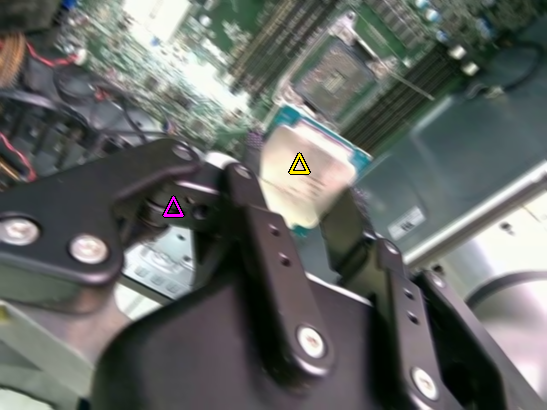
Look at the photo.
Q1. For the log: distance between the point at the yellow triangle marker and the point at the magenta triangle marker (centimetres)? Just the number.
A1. 6.1

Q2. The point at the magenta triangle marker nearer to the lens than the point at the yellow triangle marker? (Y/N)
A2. Y

